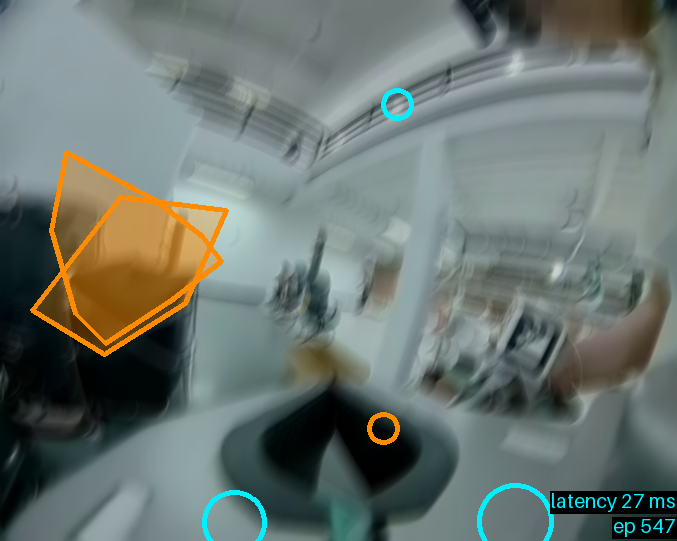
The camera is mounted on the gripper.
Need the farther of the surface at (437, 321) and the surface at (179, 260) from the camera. The surface at (179, 260)
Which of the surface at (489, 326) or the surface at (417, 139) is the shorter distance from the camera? The surface at (489, 326)
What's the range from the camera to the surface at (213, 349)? Approximately 5.2 feet
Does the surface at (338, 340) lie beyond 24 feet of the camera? Nope
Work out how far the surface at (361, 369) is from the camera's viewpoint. Approximately 4.7 feet
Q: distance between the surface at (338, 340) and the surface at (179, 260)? Approximately 11.4 feet
